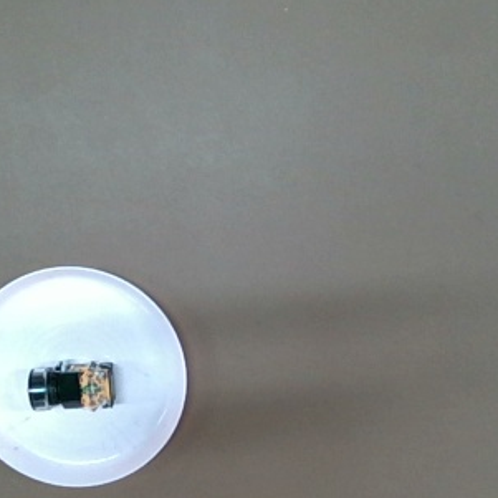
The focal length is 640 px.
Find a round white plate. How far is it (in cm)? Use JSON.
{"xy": [58, 315], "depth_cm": 52.6}
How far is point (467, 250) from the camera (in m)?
0.520
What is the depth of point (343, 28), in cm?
48.8
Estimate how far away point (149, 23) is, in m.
0.487
